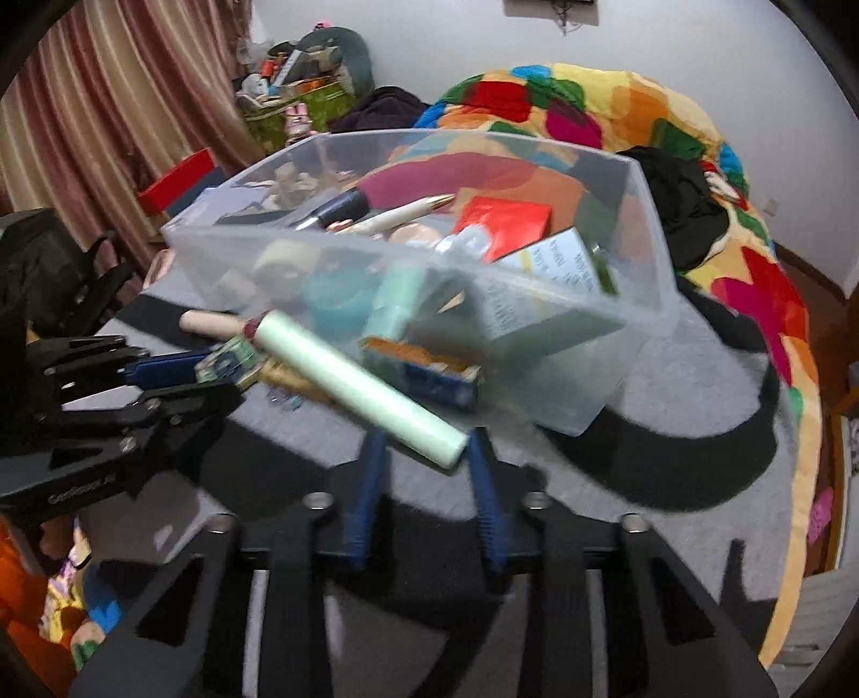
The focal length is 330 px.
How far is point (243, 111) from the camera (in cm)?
129.6
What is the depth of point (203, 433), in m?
0.141
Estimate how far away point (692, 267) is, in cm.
34.9
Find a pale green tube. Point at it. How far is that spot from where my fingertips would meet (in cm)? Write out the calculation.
Where the fingertips would meet: pixel (425, 447), depth ≈ 12.9 cm
Pale green tube: pixel (365, 387), depth ≈ 12.7 cm
Forward = object depth - fingertip depth = 12.7 - 12.9 = -0.2 cm
Right of the fingertips ≈ -2.3 cm
Down from the fingertips ≈ -2.4 cm
Distance = √(forward² + right² + down²) = √((-0.2)² + (-2.3)² + (-2.4)²) = 3.3 cm
